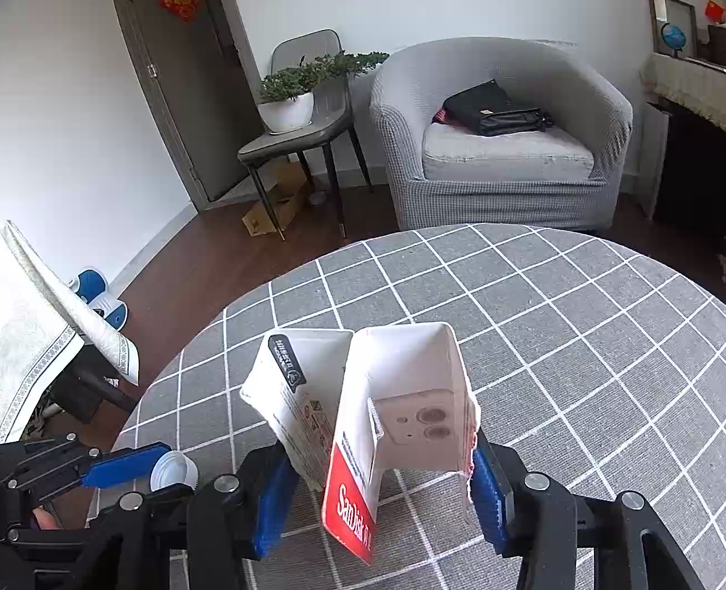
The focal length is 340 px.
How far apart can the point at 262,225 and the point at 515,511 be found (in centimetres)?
163.3

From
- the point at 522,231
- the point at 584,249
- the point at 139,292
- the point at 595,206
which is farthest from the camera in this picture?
the point at 139,292

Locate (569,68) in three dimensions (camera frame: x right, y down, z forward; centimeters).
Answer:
(60.8, -71.5, 72.6)

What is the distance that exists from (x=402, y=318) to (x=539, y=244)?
12.0cm

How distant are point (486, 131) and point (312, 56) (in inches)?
33.29

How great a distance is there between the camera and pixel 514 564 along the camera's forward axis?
0.091 metres

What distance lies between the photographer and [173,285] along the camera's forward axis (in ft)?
4.805

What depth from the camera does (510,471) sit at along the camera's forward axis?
0.242 ft

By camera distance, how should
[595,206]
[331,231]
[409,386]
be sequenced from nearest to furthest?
[409,386]
[595,206]
[331,231]

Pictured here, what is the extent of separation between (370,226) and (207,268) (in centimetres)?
77.9

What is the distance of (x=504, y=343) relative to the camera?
6.81 inches

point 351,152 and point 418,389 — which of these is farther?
point 351,152

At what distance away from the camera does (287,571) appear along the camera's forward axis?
10.9 centimetres

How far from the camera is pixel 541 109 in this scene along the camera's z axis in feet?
2.911

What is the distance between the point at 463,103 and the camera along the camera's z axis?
99.3cm

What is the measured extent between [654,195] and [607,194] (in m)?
0.483

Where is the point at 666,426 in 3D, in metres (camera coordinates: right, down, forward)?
(0.148, 0.060, 0.107)

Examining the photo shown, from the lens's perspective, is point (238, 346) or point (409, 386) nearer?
point (409, 386)

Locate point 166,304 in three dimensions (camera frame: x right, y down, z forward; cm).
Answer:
(-89.2, 2.2, 136.2)

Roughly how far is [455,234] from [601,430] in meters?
0.177

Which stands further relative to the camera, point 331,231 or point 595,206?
point 331,231

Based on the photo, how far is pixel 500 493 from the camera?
2.60 inches

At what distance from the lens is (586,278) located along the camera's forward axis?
192mm
